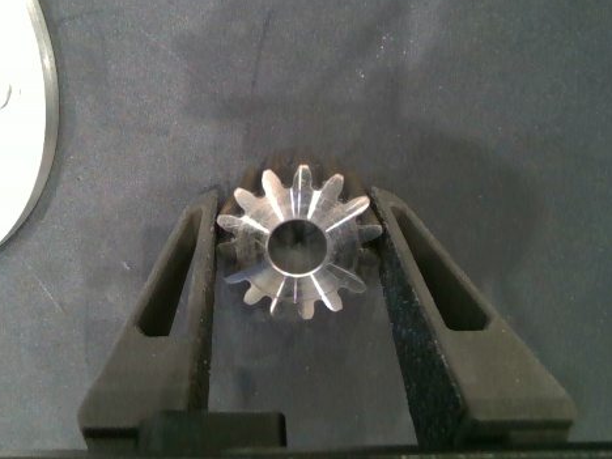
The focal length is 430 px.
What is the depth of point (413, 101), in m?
0.116
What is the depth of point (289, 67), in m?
0.116
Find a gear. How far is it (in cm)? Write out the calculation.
Location: (317, 222)
Endpoints: (235, 252), (372, 231)
Size in the image = sqrt((372 - 235)^2 + (252 - 231)^2) = 139 px
Real size: about 3.5 cm
Distance from the camera = focal length * real size / size in the image = 430 * 3.5 / 139 = 10.8 cm
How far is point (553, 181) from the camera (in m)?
0.120
